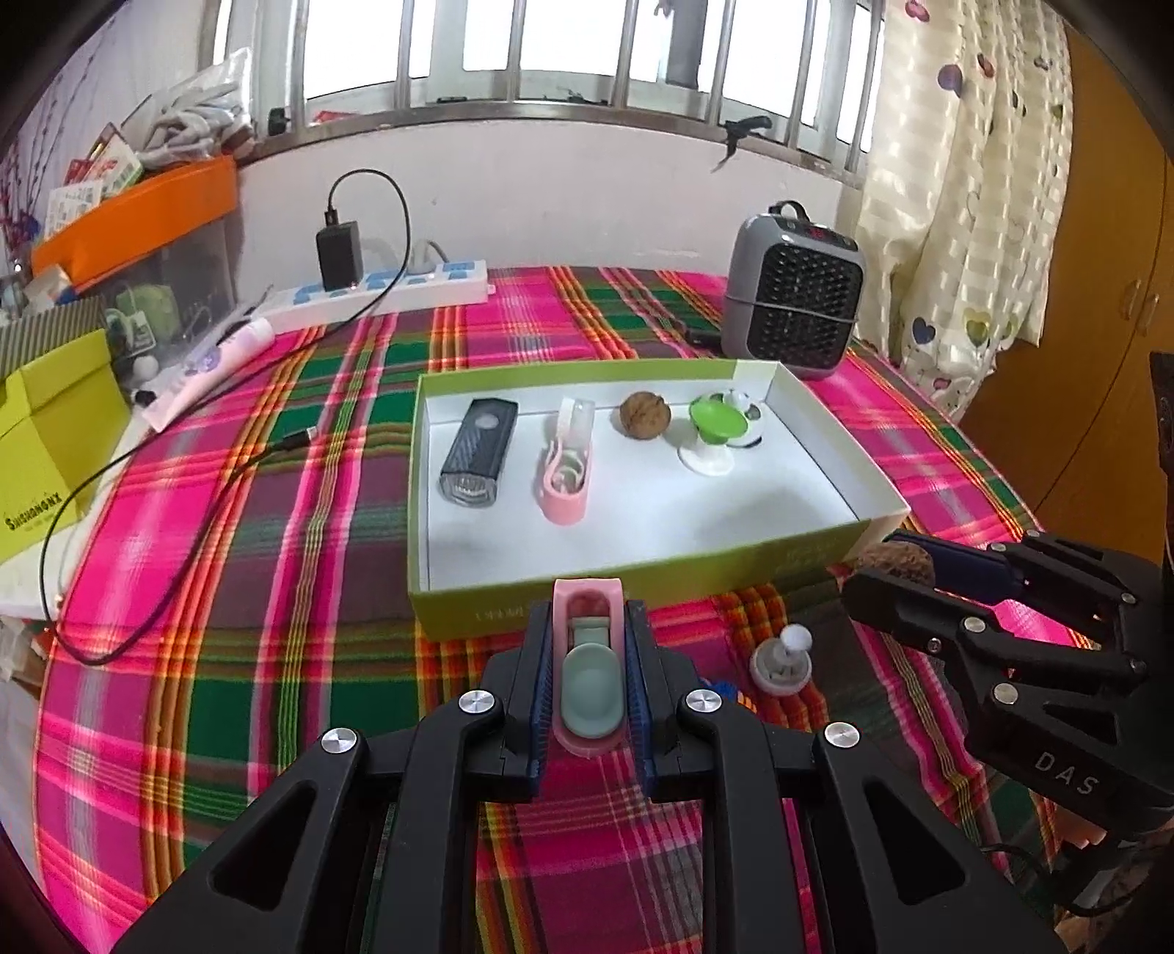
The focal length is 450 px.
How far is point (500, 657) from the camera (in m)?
0.10
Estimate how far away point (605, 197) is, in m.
0.51
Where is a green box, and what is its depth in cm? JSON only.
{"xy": [805, 501], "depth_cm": 24.2}
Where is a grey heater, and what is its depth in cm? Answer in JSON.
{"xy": [797, 276], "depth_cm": 28.2}
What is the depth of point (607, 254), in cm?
56.5
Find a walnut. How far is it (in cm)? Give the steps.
Pixel: (646, 415)
Edge pixels: (631, 395), (658, 436)
Span in the image = sqrt((658 - 631)**2 + (436 - 395)**2) = 49 px
Physical span ~ 2.8 cm
Distance = focal length * physical span / span in the image = 450 * 2.8 / 49 = 25.7 cm
